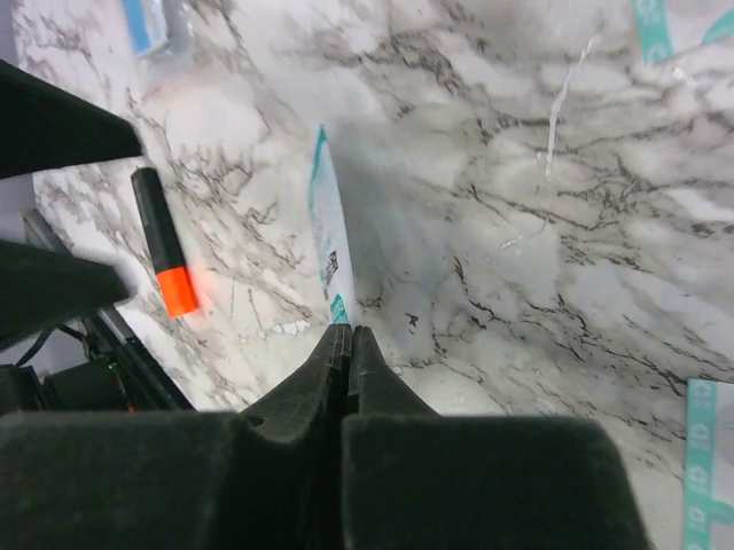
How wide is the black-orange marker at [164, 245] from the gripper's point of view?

2.1cm

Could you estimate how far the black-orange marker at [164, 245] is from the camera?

30.7cm

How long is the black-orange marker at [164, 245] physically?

10.4cm

